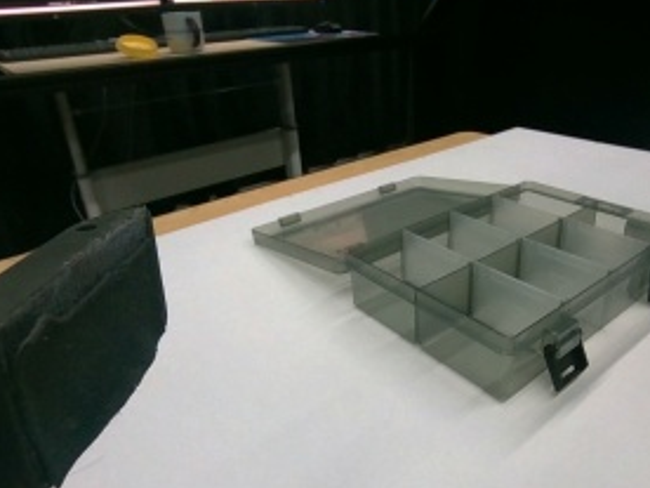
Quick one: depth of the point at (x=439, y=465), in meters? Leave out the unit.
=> 0.222
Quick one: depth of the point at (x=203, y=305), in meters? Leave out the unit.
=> 0.367
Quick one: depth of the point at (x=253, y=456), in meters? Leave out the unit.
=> 0.239
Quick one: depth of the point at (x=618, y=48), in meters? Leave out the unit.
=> 0.933
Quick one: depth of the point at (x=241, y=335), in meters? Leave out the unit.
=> 0.327
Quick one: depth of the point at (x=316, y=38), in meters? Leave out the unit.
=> 1.477
